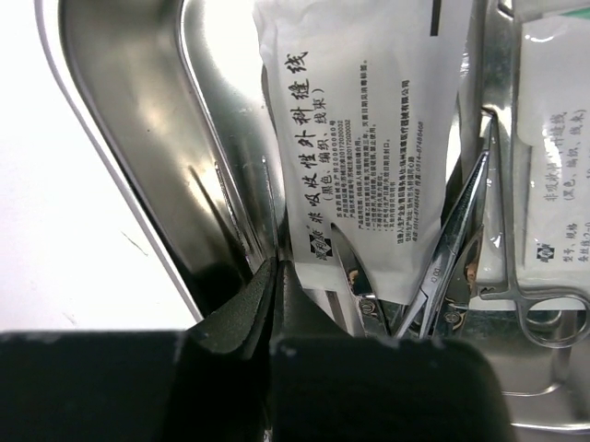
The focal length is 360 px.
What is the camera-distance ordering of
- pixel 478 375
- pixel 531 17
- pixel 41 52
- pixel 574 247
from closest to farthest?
pixel 478 375
pixel 531 17
pixel 574 247
pixel 41 52

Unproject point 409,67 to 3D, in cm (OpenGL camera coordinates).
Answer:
(3.1, 4.2, -9.7)

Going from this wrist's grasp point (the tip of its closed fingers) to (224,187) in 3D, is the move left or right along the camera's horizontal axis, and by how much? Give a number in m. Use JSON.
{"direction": "left", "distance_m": 0.023}

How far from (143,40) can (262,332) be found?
0.10 m

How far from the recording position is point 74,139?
0.16 metres

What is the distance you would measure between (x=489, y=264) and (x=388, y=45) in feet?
0.27

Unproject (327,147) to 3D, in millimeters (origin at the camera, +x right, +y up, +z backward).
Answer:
(11, 24, -115)

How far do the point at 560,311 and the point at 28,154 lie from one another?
237 millimetres

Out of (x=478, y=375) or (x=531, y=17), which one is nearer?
(x=478, y=375)

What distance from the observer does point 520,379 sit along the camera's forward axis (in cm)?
16.1

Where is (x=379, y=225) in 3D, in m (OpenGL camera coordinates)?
(0.030, 0.000, -0.126)

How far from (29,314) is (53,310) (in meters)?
0.03

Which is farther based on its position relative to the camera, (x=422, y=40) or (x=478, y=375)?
(x=422, y=40)

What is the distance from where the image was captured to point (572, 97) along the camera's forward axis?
0.09m

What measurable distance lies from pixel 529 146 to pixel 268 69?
0.08 meters

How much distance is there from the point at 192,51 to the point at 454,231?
10.6cm

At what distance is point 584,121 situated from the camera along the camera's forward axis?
0.313 ft

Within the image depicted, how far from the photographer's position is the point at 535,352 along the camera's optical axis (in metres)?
0.15

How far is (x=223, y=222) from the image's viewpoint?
5.98 inches

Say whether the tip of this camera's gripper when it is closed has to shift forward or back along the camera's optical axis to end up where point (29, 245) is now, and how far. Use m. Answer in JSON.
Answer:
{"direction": "forward", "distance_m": 0.059}

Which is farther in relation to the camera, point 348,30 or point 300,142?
point 300,142

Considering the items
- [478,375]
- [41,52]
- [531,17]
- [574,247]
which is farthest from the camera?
[41,52]

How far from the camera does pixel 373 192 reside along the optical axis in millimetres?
119

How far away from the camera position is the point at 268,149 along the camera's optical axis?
13.3 centimetres

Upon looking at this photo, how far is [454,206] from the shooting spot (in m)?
0.12

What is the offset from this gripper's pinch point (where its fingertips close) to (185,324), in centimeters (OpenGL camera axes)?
(-5.7, -4.1, -6.1)

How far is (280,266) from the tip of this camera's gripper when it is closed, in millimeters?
17
